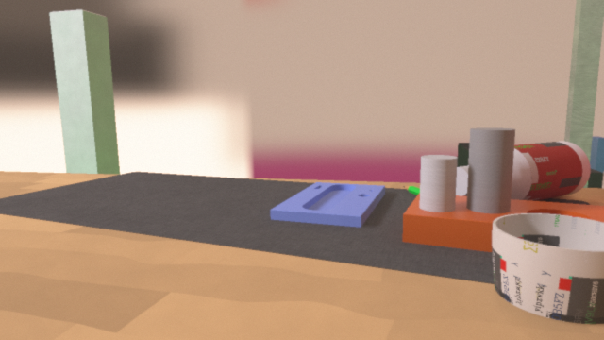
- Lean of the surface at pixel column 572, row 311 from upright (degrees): 7 degrees
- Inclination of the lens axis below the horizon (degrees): 9 degrees
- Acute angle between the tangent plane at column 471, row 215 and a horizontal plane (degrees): 2 degrees
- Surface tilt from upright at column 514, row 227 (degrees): 2 degrees
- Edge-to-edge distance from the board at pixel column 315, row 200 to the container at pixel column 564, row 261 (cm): 14 cm
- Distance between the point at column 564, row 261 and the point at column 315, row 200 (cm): 29 cm
